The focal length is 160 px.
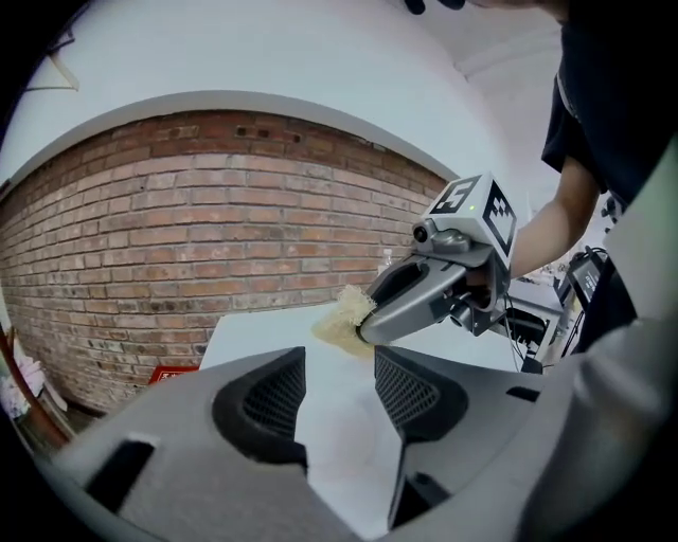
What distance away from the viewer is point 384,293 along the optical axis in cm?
16.3

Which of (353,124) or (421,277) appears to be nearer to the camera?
(421,277)

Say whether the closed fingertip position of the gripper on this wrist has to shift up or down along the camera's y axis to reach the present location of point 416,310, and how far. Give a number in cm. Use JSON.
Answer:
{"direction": "up", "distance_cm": 2.2}

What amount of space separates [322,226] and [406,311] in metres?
0.511

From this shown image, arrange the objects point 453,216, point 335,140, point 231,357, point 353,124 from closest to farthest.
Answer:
point 453,216 < point 231,357 < point 353,124 < point 335,140

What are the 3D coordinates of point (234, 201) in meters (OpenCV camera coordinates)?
(-0.327, -0.215, 0.431)

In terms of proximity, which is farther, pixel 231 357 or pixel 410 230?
pixel 410 230

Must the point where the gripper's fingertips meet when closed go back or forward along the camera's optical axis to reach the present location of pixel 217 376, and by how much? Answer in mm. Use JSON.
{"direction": "back", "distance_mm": 51}

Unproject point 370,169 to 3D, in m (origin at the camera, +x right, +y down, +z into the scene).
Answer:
(0.137, -0.429, 0.615)

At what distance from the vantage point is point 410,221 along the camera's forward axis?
765 millimetres

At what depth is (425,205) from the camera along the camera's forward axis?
2.623 ft

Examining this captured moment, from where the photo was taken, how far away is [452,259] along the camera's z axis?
0.121m

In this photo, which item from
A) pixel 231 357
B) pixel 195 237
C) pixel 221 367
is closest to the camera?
pixel 221 367

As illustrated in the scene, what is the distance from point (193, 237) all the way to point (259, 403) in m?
0.556

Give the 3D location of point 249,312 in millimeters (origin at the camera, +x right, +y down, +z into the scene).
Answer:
(-312, 152, 510)

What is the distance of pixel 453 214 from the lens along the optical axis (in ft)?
0.406

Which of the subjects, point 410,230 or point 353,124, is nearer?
point 353,124

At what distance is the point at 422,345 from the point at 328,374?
25.6 cm

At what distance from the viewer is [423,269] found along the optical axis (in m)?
0.143

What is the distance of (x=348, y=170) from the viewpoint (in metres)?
0.574

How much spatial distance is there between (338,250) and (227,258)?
1.301 feet

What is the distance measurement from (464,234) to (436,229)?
0.111 ft

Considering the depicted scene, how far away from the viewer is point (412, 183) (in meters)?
0.732

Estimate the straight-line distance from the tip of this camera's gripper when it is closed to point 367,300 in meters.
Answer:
0.041

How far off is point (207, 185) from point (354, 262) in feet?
1.961

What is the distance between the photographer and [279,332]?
419 millimetres

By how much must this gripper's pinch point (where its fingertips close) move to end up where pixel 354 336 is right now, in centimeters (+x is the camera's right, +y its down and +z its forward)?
(0.6, 0.3, 2.0)
